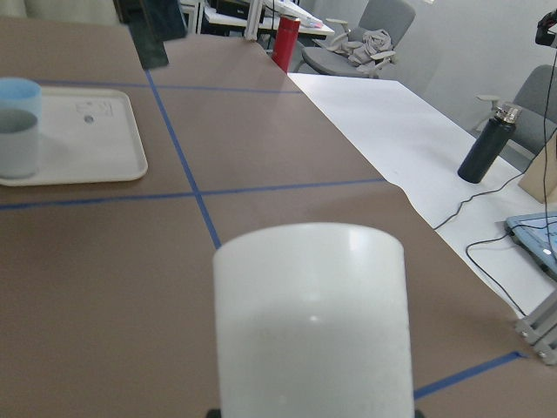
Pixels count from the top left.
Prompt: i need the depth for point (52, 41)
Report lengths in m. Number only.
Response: 0.805

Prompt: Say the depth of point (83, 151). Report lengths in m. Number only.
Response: 0.600

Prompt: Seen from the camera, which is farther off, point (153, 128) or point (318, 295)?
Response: point (153, 128)

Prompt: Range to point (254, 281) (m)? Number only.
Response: 0.128

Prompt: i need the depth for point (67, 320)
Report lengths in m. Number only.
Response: 0.415

